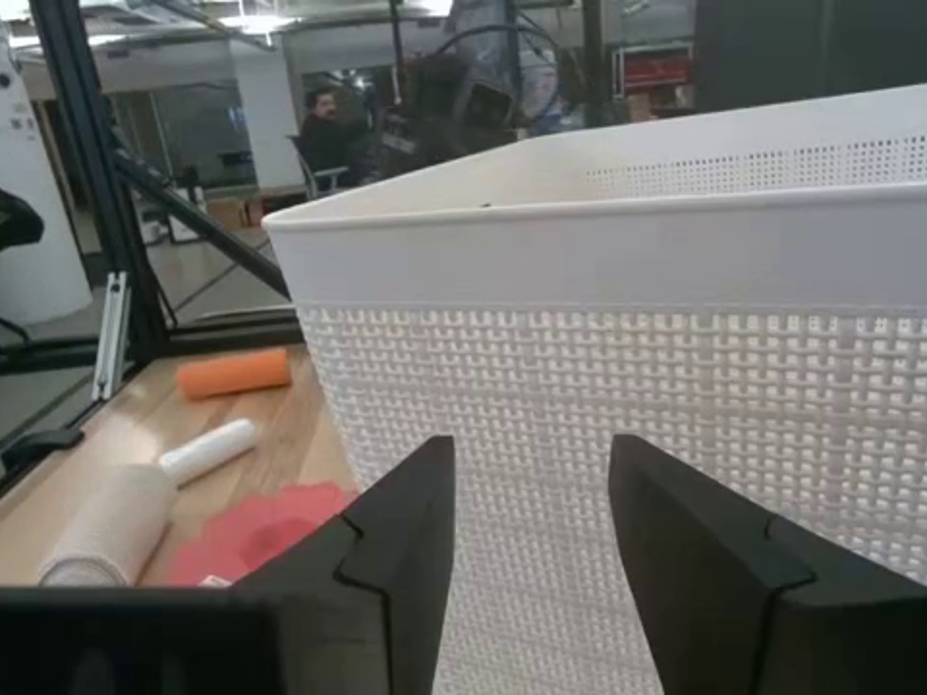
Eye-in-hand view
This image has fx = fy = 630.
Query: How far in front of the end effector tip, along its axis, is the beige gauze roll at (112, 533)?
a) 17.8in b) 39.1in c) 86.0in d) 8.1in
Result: d
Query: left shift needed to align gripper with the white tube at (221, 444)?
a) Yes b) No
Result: a
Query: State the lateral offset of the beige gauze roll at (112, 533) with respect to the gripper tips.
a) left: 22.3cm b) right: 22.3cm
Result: a
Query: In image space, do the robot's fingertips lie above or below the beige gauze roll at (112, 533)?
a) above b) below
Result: a
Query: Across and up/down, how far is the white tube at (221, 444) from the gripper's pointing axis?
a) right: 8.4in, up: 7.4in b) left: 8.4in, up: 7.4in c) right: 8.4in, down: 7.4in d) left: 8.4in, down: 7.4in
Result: d
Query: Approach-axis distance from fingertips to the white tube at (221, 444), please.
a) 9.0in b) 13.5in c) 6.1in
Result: b
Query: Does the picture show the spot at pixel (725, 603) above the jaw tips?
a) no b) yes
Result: a
